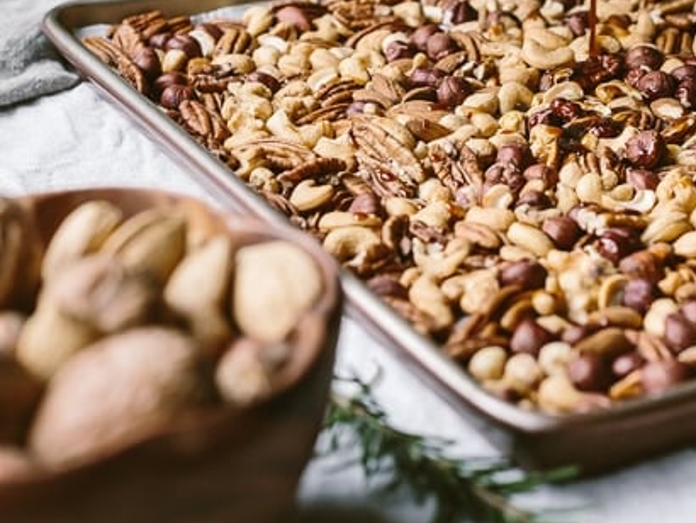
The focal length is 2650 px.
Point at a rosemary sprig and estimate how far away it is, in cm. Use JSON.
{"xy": [447, 478], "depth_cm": 71.8}
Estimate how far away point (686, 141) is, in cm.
91.0
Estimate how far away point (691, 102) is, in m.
0.940
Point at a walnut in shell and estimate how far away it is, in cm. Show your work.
Position in the image: (117, 393)
Opposite edges: (28, 444), (201, 348)
Span in pixels = sqrt((201 - 28)**2 + (444 - 348)**2) = 198 px
Physical span ~ 4.9 cm
Depth = focal length * physical span / span in pixels = 2650 * 4.9 / 198 = 65.6 cm
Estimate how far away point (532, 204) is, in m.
0.853
